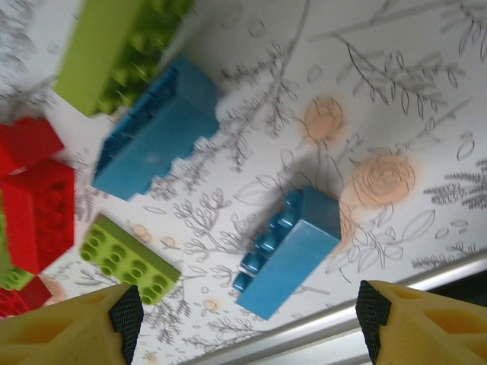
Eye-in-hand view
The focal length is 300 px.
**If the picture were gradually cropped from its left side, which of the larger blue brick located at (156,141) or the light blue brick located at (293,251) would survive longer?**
the light blue brick

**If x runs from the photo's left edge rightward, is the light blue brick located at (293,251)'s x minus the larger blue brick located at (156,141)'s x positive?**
yes

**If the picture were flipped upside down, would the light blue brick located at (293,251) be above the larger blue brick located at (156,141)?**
yes

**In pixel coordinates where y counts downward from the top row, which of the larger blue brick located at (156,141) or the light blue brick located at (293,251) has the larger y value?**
the light blue brick

